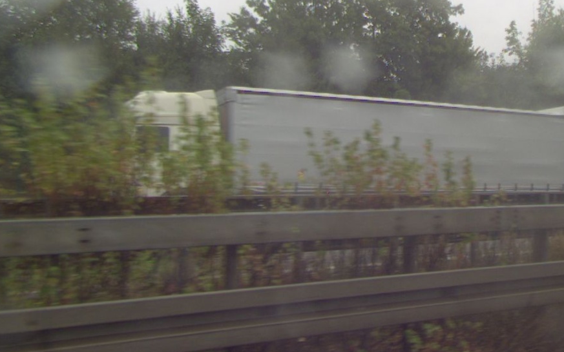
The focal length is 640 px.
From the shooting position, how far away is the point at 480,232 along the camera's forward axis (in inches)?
192

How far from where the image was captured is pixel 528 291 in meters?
4.56

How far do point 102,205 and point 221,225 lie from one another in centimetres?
2322

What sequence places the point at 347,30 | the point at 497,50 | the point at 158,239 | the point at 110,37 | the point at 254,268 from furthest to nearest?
the point at 497,50, the point at 347,30, the point at 110,37, the point at 254,268, the point at 158,239

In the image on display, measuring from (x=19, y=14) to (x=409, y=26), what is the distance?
1931 centimetres

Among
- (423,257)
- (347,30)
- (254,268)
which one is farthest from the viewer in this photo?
(347,30)

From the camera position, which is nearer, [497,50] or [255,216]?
[255,216]

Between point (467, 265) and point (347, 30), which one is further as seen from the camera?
point (347, 30)

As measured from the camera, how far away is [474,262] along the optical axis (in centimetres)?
486

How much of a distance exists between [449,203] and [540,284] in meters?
0.91

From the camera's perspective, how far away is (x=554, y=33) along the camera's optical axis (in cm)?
3916

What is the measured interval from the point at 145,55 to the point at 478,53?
23.3 m

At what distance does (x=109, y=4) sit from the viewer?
30.1 meters

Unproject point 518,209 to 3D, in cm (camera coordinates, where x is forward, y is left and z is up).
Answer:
(474, -183, -26)

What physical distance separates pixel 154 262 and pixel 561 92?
1692 inches

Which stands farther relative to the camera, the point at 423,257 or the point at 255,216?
the point at 423,257

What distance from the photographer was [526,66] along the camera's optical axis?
39.4 metres

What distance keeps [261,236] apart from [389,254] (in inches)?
39.6

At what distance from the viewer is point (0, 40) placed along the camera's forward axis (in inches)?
1088

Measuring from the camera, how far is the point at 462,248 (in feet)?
15.8

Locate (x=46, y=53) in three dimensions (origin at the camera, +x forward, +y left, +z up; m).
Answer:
(27.23, 9.34, 4.77)

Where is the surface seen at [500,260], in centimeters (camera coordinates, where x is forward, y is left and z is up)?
(456, -162, -61)

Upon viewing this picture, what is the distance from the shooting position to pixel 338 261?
437 centimetres
